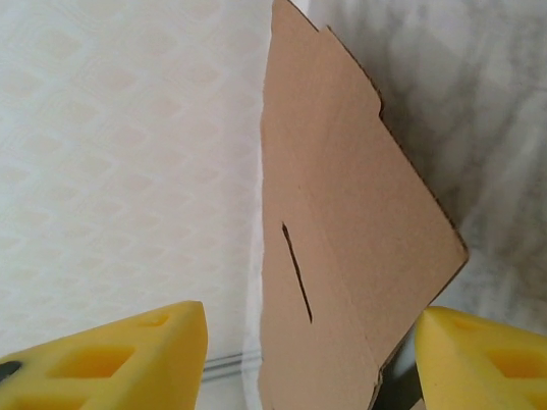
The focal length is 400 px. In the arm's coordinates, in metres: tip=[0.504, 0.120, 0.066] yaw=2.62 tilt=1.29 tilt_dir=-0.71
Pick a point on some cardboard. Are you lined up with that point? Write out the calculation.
Cardboard: at (362, 244)
Where the gripper would land if lowered vertically: (489, 291)
Offset right in the picture ≈ -0.026 m
Offset up in the picture ≈ 0.006 m
Picture right, in the arm's axes = (cos(yaw), sin(yaw)) = (cos(2.62), sin(2.62)) = (-0.867, 0.498)
Picture up, in the arm's axes = (-sin(yaw), cos(yaw)) = (-0.498, -0.867)
Move = offset right × picture right + offset up × picture up = -0.026 × (-0.867, 0.498) + 0.006 × (-0.498, -0.867) = (0.020, -0.018) m
Goal = tip + move = (0.504, 0.120) + (0.020, -0.018) = (0.524, 0.102) m
Length of the move = √(0.020² + (-0.018)²) = 0.027 m
Lined up (within 0.02 m)? 0.027 ≥ 0.02, so no
